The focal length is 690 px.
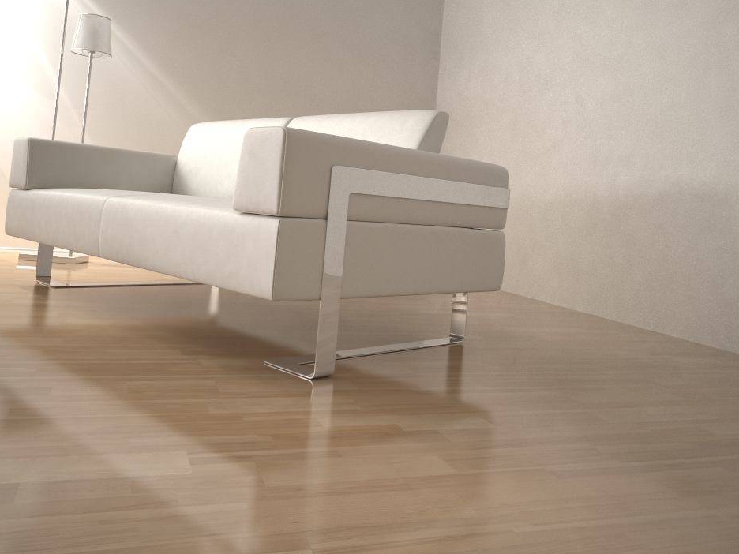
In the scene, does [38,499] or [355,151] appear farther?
[355,151]

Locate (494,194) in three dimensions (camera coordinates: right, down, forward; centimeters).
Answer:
(38, -25, 208)

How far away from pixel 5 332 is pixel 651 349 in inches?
79.8

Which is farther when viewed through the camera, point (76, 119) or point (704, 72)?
point (76, 119)

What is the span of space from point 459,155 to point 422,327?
2.29 m

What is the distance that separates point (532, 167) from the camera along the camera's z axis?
146 inches

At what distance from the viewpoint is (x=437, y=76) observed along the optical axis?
192 inches

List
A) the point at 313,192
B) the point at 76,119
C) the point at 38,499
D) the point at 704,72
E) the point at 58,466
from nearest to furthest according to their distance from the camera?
1. the point at 38,499
2. the point at 58,466
3. the point at 313,192
4. the point at 704,72
5. the point at 76,119

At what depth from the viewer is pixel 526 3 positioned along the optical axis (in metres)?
3.80

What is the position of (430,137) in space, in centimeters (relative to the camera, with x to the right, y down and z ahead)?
(19, -43, 209)

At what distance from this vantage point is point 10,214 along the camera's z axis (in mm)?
2723

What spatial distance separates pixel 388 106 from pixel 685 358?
3.00m

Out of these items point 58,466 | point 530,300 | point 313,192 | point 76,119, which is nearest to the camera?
point 58,466

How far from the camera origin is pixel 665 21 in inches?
110

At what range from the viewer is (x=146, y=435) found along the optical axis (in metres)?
1.22

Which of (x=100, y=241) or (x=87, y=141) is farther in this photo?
(x=87, y=141)

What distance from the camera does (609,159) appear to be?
3123mm

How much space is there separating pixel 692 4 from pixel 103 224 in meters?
2.37

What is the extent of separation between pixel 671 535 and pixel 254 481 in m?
0.58

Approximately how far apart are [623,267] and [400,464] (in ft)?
7.15

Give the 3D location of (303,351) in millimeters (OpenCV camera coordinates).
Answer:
(-182, 202, 1963)

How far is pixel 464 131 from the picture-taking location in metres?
4.47

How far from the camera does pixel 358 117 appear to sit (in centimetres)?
232
